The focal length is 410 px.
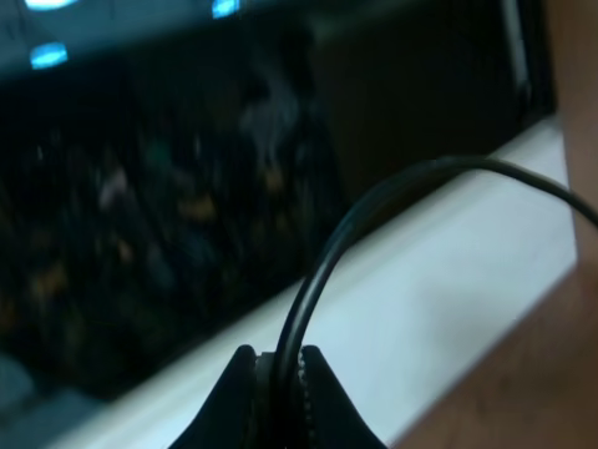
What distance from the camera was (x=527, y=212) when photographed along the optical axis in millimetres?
954

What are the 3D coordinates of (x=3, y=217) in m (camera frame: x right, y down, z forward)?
(-0.909, -0.021, 1.190)

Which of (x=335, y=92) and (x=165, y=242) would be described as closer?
(x=335, y=92)

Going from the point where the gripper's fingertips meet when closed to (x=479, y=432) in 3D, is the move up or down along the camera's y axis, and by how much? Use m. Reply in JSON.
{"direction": "down", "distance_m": 0.353}

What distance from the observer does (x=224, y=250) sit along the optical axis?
153.4cm

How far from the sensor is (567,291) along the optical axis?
40.37 inches

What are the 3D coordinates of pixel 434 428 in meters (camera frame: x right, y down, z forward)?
(0.264, 0.399, 0.800)

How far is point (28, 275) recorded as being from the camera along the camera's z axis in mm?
1224

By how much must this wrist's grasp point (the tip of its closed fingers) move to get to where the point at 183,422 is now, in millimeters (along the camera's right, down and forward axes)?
(-155, 242, 459)

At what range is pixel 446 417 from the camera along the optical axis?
2.672 ft

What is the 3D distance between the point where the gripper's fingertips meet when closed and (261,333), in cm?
53.8

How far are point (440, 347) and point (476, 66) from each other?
2.239 ft

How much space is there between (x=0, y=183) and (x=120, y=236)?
382 millimetres

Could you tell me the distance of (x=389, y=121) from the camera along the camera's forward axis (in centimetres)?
118.1

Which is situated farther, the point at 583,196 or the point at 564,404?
the point at 583,196

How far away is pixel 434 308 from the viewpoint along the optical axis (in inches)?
32.05

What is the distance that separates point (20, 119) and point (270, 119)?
870mm

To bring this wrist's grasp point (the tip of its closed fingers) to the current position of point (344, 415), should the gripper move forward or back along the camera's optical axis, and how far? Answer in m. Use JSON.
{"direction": "back", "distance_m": 0.030}

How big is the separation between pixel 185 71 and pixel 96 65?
294 millimetres

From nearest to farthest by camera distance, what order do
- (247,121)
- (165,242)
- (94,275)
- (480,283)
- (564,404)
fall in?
(564,404)
(480,283)
(94,275)
(165,242)
(247,121)

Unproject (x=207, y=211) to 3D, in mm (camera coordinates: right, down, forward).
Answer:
(-349, -50, 1528)

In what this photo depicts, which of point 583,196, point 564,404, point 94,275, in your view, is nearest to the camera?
point 564,404

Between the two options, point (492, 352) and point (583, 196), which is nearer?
point (492, 352)

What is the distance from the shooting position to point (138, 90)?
1.368 metres

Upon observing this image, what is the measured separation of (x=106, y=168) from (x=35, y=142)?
0.220 metres

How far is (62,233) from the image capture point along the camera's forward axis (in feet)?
4.187

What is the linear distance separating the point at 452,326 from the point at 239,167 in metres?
1.007
